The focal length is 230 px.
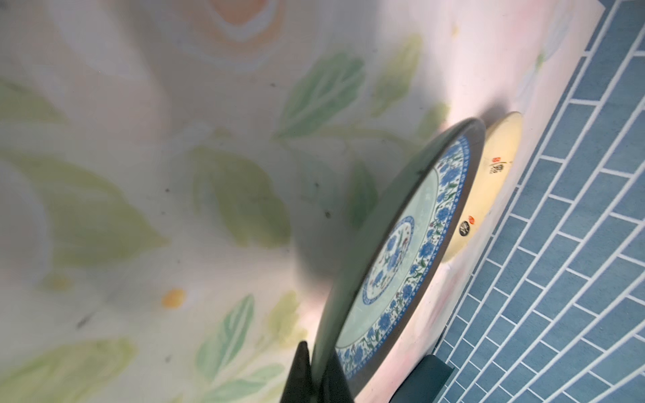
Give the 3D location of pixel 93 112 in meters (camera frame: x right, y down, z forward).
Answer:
(-0.052, -0.023, 0.053)

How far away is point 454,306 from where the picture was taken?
63.6cm

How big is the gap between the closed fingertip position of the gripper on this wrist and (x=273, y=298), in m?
0.036

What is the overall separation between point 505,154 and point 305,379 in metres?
0.304

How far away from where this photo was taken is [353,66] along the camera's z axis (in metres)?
0.095

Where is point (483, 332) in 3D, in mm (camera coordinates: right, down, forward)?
(472, 304, 630)

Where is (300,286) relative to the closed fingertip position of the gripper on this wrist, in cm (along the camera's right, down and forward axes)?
(-0.9, -1.2, 3.7)

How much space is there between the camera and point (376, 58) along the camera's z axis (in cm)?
10.1

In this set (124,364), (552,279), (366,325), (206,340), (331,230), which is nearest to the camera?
(124,364)

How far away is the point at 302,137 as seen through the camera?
92 mm

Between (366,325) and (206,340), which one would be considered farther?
(366,325)

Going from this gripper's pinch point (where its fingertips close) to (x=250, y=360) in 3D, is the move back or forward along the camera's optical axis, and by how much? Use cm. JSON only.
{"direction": "forward", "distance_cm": 3.6}

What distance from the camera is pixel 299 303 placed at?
0.139 meters

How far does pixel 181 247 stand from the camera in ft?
0.261

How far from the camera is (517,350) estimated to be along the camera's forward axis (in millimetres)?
569

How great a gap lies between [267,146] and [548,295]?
0.665m

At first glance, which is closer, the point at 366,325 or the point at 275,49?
the point at 275,49

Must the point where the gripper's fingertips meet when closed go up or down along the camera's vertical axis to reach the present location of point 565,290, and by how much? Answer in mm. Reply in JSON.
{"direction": "down", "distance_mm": 88}

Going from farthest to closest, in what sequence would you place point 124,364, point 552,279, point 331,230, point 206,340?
point 552,279 > point 331,230 > point 206,340 > point 124,364

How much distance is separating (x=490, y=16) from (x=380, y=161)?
0.115 meters

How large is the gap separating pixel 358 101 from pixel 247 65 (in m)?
0.054

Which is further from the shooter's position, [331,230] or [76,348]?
[331,230]

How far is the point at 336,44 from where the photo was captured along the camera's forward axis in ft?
0.282

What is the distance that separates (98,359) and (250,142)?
8.8 centimetres

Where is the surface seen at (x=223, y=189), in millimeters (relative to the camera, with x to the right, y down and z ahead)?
(-33, -9, 80)

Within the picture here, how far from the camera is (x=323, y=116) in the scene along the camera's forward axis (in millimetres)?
95

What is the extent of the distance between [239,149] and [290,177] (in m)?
0.025
